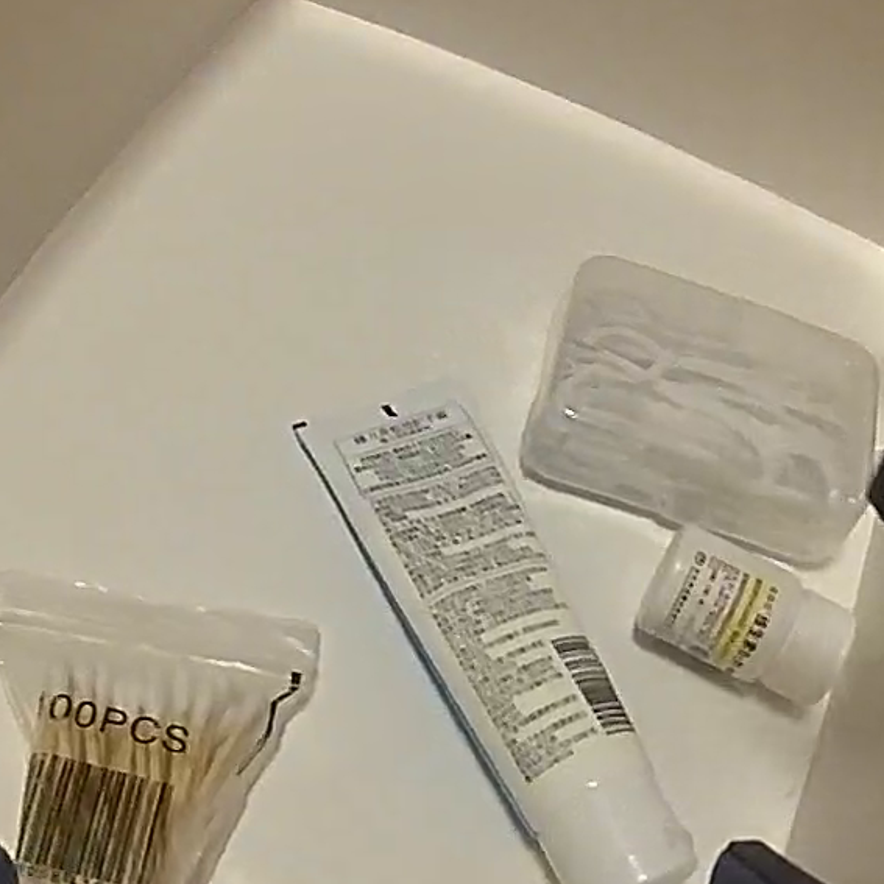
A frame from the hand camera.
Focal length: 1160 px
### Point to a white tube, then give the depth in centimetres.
502,655, 24.7 centimetres

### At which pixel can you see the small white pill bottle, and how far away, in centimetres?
750,607, 25.2 centimetres

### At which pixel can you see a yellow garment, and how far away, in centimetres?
I can't find the yellow garment in this picture.

